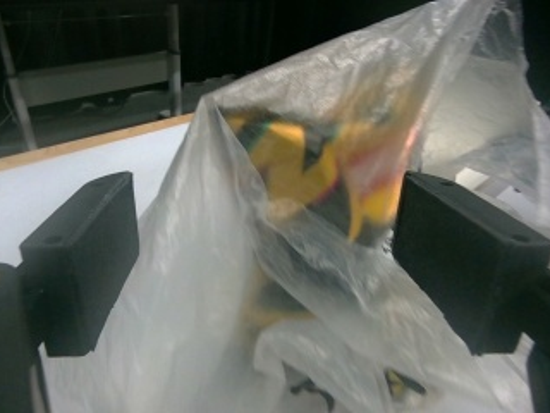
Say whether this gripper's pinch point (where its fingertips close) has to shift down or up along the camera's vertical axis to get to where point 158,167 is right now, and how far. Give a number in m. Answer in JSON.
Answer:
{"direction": "up", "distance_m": 0.050}

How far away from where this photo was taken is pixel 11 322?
5.6 centimetres

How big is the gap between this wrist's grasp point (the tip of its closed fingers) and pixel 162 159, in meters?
0.39

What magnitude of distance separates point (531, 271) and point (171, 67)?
2007 millimetres

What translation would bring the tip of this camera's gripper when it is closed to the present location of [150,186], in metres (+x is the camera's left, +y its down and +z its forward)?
(0.141, -0.024, 0.300)

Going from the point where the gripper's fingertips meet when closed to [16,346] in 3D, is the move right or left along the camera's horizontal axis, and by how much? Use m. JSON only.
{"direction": "left", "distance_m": 0.039}

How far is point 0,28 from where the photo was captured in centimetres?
128.0

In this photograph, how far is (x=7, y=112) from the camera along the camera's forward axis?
5.124 ft

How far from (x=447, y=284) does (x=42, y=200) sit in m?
0.39

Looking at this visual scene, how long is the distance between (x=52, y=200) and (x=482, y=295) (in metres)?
0.40

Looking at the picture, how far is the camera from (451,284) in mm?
89

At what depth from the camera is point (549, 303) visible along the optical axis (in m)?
0.07

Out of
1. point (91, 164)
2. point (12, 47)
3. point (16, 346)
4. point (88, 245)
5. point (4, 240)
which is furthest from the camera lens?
point (12, 47)

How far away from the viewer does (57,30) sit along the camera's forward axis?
1494 millimetres

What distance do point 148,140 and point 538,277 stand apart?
49.5 cm

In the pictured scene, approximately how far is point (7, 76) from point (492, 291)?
1779 millimetres

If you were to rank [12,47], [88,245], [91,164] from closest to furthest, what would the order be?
[88,245], [91,164], [12,47]

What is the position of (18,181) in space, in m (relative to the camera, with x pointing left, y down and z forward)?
(0.283, -0.028, 0.385)

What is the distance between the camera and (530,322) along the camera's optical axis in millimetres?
75

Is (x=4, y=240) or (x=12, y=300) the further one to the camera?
(x=4, y=240)

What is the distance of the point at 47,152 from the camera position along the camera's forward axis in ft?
1.56

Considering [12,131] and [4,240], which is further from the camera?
[12,131]

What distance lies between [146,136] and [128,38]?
4.876 ft

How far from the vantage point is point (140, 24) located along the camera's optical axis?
1.73 metres

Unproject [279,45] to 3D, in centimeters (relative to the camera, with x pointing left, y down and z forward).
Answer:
(-1.4, -67.1, 156.3)

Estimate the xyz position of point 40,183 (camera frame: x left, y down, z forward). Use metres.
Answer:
(0.259, -0.026, 0.389)

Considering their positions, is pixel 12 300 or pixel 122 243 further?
pixel 122 243
